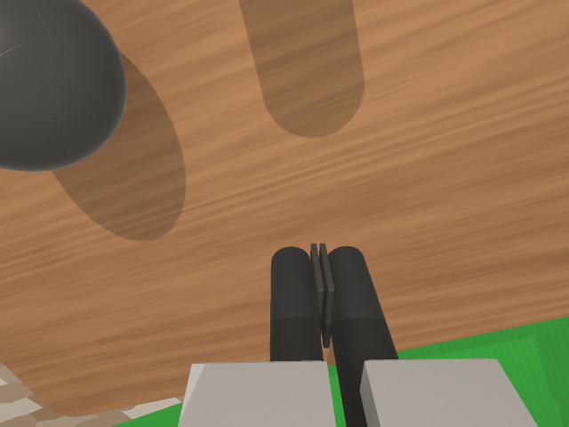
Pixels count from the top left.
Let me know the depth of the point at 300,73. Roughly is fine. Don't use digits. Fourteen centimetres
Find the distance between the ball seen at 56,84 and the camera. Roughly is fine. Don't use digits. Ten centimetres
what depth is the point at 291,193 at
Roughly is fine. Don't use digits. Sixteen centimetres
